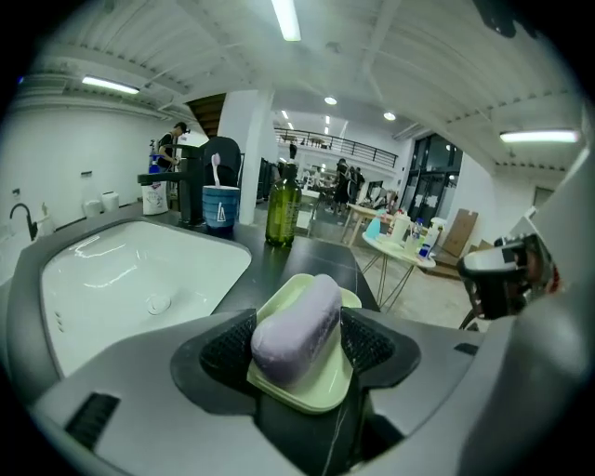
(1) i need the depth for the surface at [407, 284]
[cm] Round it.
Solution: Looks like 182 cm.
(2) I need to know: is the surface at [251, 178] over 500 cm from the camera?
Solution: No
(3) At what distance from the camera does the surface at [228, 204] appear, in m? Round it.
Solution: 0.25 m from the camera.
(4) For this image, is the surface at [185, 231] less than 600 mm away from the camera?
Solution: Yes
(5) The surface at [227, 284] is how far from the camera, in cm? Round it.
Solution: 15 cm, roughly.
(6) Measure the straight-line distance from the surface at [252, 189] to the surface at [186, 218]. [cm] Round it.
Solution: Just about 225 cm.
